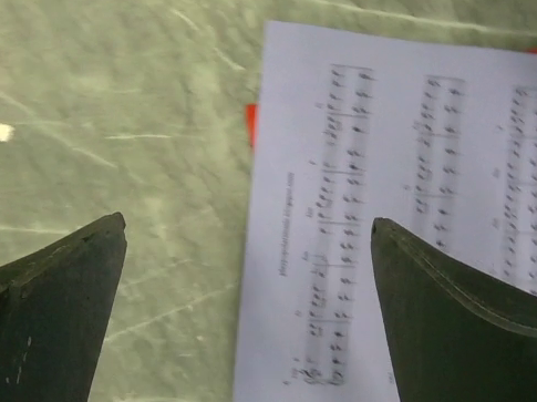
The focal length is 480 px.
The fingertips would draw even with the lavender page at x=494, y=206 after a forward move of 72 millimeters.
The side offset from the fingertips to the lavender page at x=494, y=206 works out to 132 millimeters right.
